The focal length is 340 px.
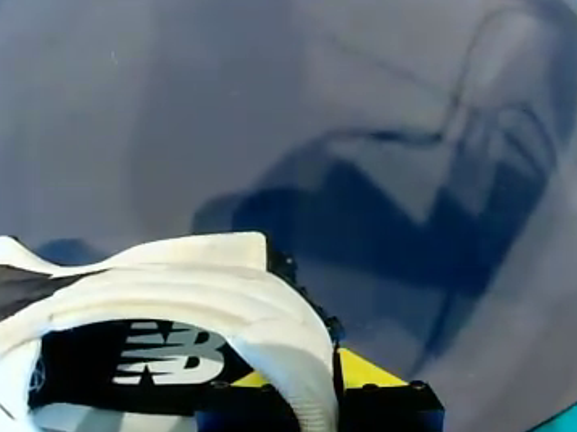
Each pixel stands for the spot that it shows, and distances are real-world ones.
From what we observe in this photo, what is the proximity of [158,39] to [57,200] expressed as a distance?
0.522 ft

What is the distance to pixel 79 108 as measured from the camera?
0.24 m

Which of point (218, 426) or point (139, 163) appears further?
point (139, 163)

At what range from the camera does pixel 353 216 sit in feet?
0.80

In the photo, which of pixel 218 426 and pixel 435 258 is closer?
pixel 218 426

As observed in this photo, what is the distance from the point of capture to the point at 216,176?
0.797 ft

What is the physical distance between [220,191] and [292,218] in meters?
0.06

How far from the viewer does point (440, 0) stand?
263 millimetres

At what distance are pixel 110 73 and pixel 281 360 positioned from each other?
0.27 meters

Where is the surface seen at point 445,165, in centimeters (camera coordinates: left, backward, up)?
(-12.4, -24.9, 4.1)

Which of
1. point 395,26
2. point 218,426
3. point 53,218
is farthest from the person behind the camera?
point 395,26

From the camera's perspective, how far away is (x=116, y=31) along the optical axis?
0.821ft

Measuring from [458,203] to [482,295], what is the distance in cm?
8.0

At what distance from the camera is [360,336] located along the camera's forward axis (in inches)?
9.31

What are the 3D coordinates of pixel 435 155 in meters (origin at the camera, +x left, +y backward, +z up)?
(-0.116, -0.250, 0.049)

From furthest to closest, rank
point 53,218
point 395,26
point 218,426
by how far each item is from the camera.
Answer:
point 395,26
point 53,218
point 218,426

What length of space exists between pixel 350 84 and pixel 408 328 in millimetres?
195

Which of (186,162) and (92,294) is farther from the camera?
(186,162)

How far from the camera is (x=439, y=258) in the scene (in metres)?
0.24

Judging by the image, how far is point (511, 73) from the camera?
260 millimetres

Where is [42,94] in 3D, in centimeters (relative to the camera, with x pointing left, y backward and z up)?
(23.4, -24.4, 11.3)

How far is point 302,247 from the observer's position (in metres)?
0.24

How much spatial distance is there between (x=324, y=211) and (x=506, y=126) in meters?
0.19
